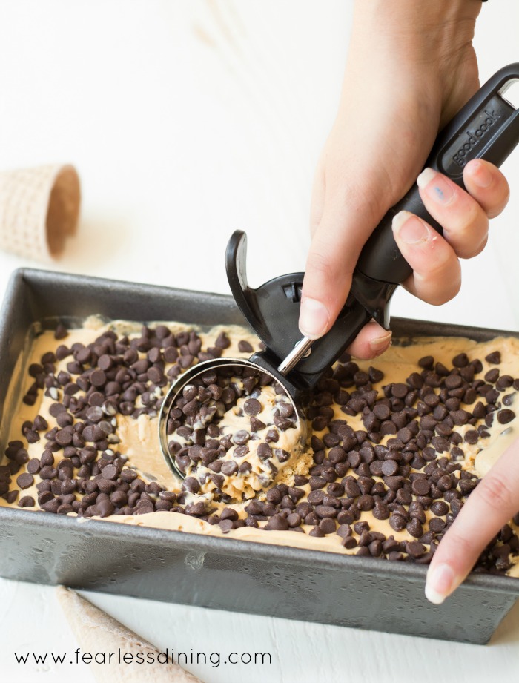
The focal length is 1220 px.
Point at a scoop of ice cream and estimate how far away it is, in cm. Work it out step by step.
Pixel: (233, 432)
Endpoints: (203, 493), (261, 371)
Apparent size = sqrt((261 - 203)^2 + (493 - 371)^2) = 135 px
True size ≈ 5.4 cm
Distance = focal length * true size / apparent size = 1220 * 5.4 / 135 = 48.8 cm
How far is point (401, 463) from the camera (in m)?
0.487
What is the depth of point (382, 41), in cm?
47.2
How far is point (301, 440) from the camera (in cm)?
48.7
